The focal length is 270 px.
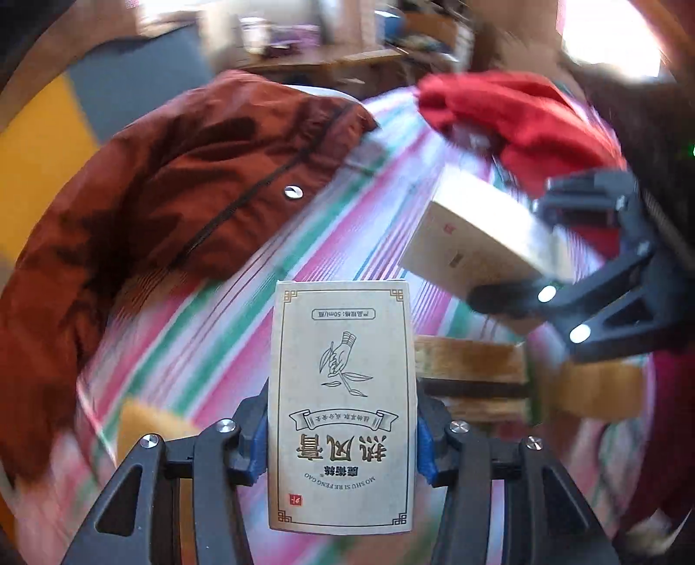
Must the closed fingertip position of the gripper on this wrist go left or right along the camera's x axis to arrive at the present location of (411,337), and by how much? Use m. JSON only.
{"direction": "right", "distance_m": 0.026}

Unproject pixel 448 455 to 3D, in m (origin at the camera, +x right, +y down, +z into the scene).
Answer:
(0.033, 0.046, 0.068)

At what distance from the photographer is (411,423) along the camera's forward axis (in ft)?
0.268

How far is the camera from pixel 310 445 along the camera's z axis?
0.081 m

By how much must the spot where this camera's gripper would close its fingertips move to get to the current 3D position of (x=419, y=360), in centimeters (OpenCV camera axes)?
(4.5, -0.2, 1.6)

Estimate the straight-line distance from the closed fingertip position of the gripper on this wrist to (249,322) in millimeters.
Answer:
86

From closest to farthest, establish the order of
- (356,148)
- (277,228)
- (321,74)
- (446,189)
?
(446,189) < (277,228) < (356,148) < (321,74)

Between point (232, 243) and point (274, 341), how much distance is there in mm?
131

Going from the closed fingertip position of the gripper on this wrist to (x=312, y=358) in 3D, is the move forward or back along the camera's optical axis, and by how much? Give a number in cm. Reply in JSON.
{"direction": "back", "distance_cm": 3.7}

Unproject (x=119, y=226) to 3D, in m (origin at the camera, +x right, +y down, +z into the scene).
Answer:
(-0.196, -0.068, 0.168)

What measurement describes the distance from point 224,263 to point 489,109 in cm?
36.6

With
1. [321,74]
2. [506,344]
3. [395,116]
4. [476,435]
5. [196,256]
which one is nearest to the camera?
[476,435]

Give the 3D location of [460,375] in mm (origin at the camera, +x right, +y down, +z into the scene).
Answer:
(69, 42, 140)

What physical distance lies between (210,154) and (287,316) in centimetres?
18.1

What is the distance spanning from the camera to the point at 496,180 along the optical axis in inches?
10.14

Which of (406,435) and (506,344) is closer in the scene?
(406,435)

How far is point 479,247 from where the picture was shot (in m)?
0.117

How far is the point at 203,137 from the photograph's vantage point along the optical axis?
0.572ft

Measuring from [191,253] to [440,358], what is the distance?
193mm

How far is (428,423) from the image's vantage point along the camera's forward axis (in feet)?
0.259

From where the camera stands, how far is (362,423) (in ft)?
0.271

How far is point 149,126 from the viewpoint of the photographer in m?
0.155

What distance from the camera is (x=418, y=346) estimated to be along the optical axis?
0.500 ft

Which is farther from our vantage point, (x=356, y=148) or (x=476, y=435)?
(x=356, y=148)

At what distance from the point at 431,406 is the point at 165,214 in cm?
22.1

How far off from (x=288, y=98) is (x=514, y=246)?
26.3 cm

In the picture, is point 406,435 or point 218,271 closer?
point 406,435
